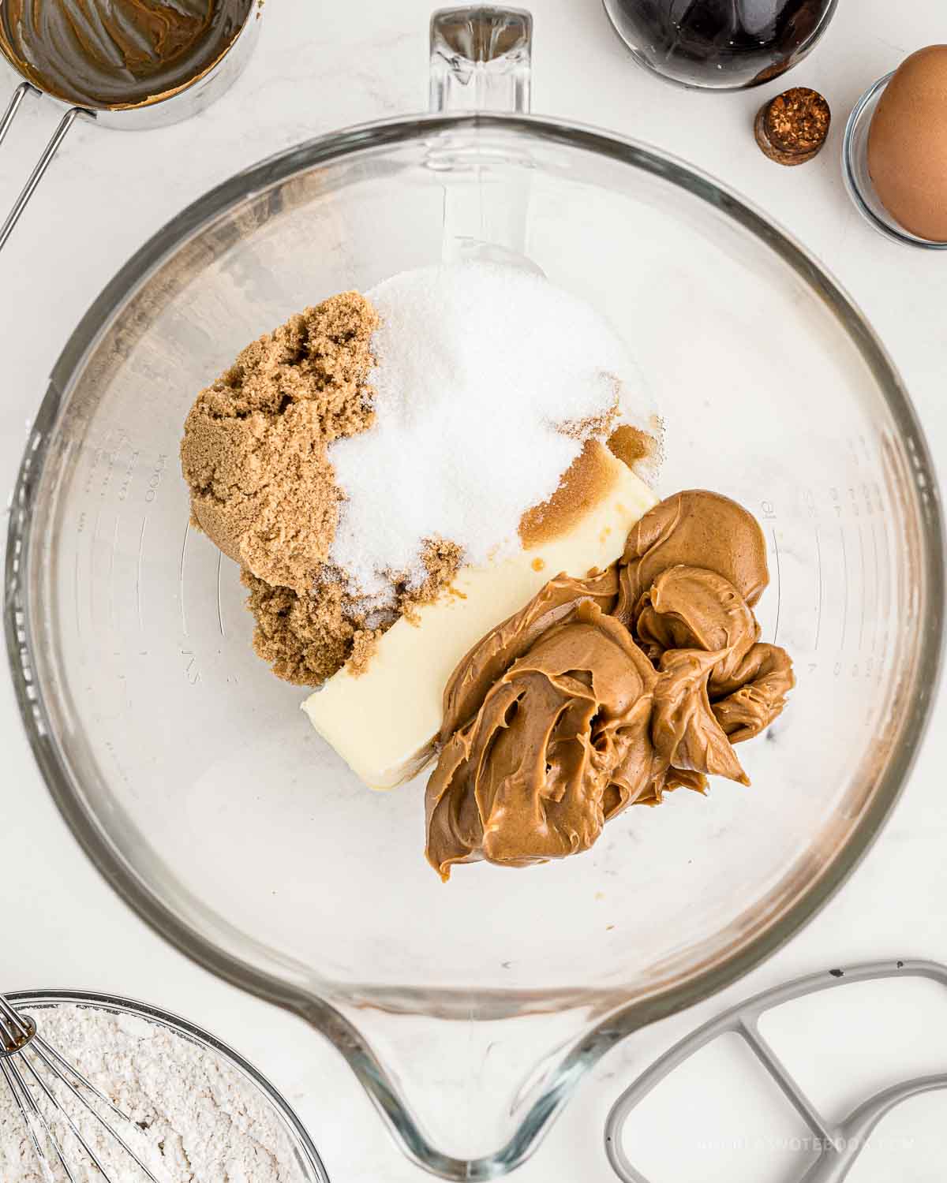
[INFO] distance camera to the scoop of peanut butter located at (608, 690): 42.6 cm.
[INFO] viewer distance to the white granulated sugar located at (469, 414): 44.4 cm.
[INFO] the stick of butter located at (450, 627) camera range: 45.3 cm.
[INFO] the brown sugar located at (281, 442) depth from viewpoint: 44.1 cm.
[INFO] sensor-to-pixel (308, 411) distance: 44.4 cm.
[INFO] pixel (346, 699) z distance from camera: 45.2 cm.
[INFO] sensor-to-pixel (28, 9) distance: 49.4 cm.
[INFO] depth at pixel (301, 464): 44.5 cm.
